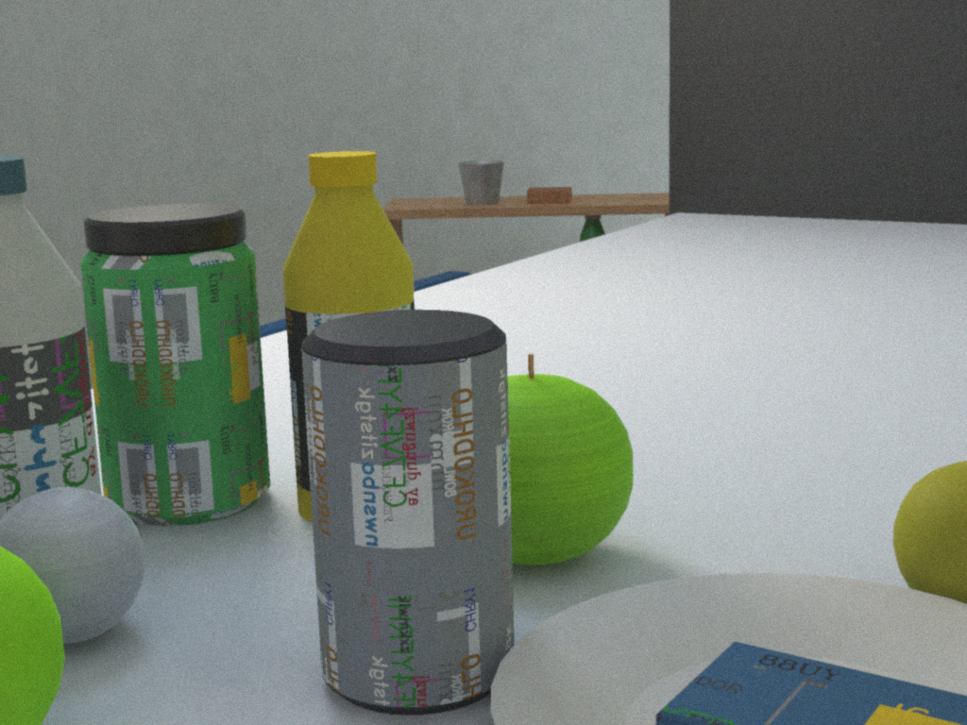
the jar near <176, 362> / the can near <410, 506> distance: 8.5in
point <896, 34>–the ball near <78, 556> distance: 49.9in
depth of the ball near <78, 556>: 18.3in
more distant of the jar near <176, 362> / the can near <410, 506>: the jar
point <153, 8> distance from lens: 156.8in
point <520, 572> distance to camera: 21.4in
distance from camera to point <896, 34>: 58.7in
